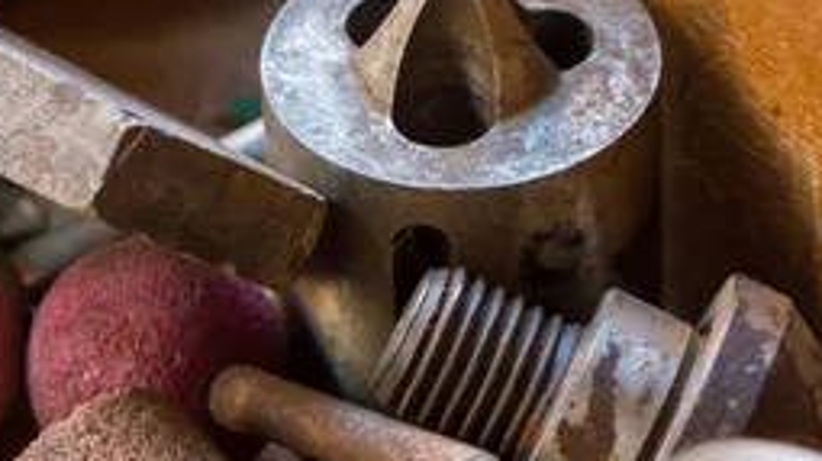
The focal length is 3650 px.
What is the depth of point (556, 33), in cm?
31.7
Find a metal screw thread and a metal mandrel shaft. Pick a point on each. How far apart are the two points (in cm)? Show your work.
Metal screw thread: pixel (475, 362), depth ≈ 30.0 cm
Metal mandrel shaft: pixel (359, 440), depth ≈ 30.0 cm
Offset in the image plane ≈ 1.1 cm
Depth offset = 30.0 − 30.0 = 0.0 cm
Total distance = √(offset in the image plane² + depth offset²) = √(1.1² + 0.0²) = 1.1 cm
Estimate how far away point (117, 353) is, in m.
0.312
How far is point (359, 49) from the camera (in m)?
0.315
